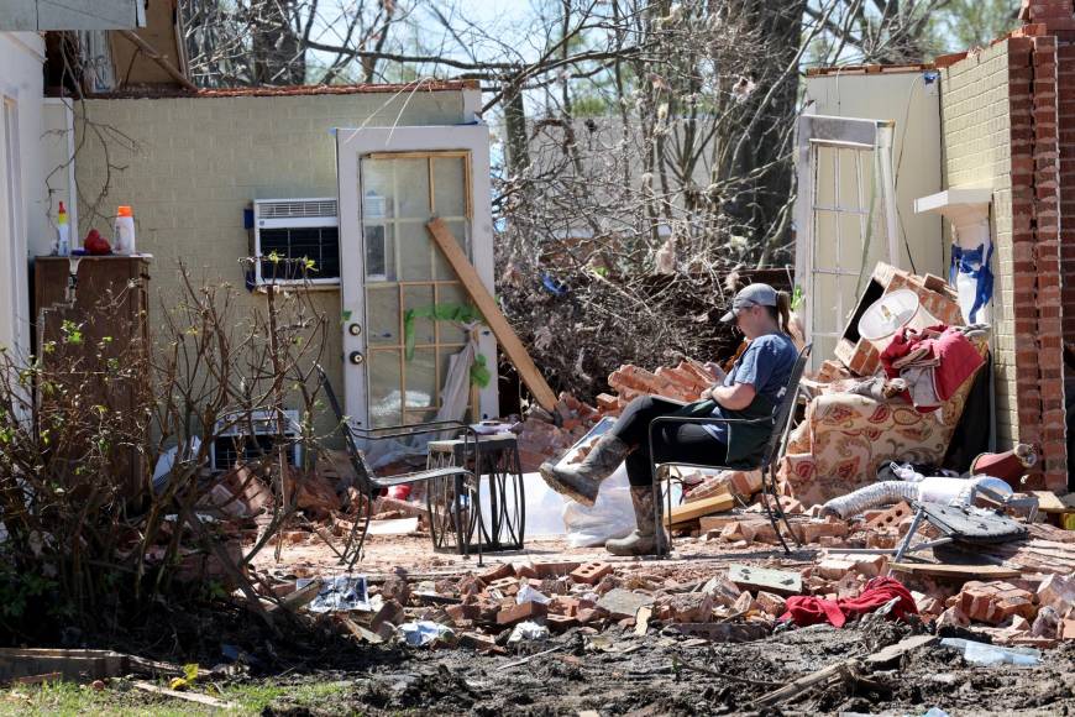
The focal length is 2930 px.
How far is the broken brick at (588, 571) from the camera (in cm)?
1418.0
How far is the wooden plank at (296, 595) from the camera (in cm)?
1241.0
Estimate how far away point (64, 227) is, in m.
18.84
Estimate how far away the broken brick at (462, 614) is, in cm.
1278.1
